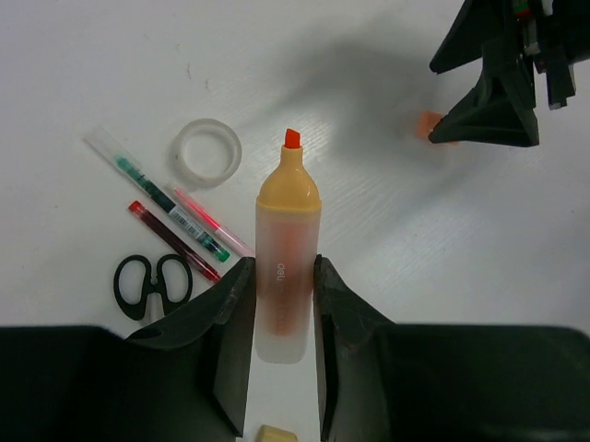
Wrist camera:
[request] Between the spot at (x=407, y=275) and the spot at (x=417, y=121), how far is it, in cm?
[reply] 14cm.
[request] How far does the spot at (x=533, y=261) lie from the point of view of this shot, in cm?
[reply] 37cm.
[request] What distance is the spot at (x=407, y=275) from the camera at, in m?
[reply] 0.34m.
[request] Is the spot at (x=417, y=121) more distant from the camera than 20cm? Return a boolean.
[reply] True
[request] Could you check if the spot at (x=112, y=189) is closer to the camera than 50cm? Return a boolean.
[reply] True
